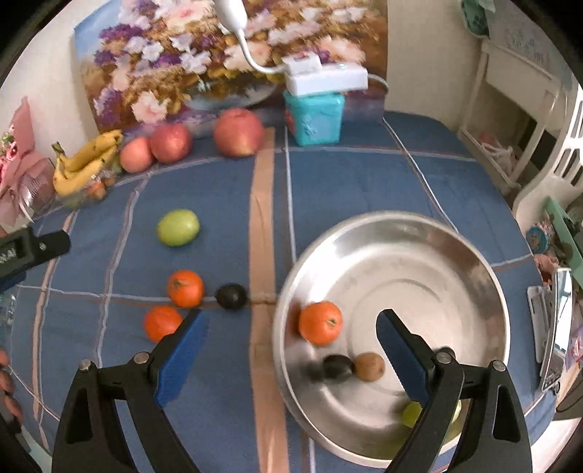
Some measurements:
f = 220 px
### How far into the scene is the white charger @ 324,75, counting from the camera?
22.9cm.

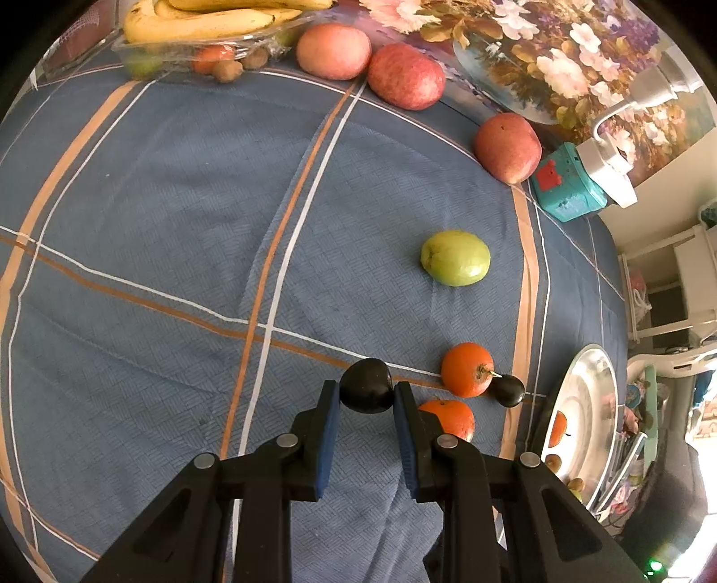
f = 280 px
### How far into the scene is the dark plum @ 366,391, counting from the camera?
11.6cm.

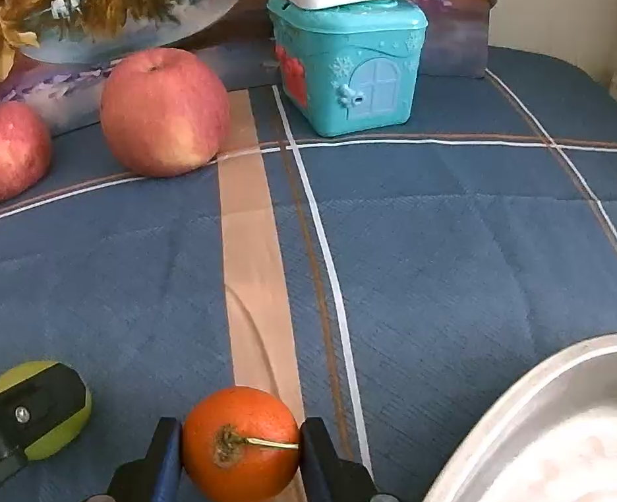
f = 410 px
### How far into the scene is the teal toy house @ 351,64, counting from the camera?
21.0cm.

